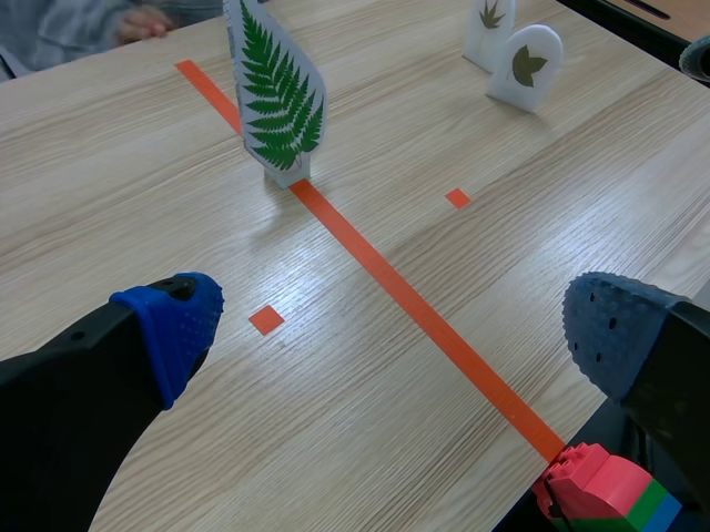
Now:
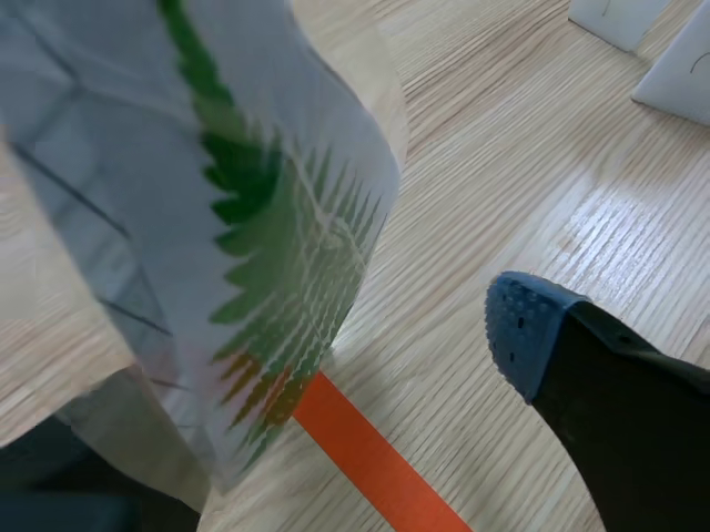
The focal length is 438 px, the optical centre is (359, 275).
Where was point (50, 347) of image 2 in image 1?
[194, 160]
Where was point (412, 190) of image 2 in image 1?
[360, 121]
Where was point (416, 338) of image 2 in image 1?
[351, 174]
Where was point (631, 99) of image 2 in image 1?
[485, 94]
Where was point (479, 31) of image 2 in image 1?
[411, 57]
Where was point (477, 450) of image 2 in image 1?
[370, 212]
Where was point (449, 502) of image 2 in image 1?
[355, 226]
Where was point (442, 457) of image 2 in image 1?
[354, 212]
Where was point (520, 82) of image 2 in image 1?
[427, 82]
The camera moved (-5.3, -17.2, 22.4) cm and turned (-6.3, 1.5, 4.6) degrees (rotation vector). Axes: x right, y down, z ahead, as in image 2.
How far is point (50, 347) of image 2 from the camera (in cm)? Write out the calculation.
Match in image 1: (194, 160)
Lens distortion: small
Corrected for the turn = (194, 160) rotated by (6.3, -1.5, -4.6) degrees = (164, 120)
Shift in y = 120 - 347 = -227 px
Pixels from centre = 120 - 275 = -155 px
Depth = (focal length · move down - pixels from centre · move ahead) / shift = (438 · (-17.2) - (-155) · 22.4) / (-227) = (-7533.6 - (-3472)) / (-227) = -4061.6 / (-227) = 17.9 cm
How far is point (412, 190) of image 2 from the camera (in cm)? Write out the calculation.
Match in image 1: (360, 121)
Lens distortion: small
Corrected for the turn = (360, 121) rotated by (6.3, -1.5, -4.6) degrees = (333, 65)
Shift in y = 65 - 190 = -125 px
Pixels from centre = 65 - 275 = -210 px
Depth = (focal length · move down - pixels from centre · move ahead) / shift = (438 · (-17.2) - (-210) · 22.4) / (-125) = (-7533.6 - (-4704)) / (-125) = -2829.6 / (-125) = 22.6 cm
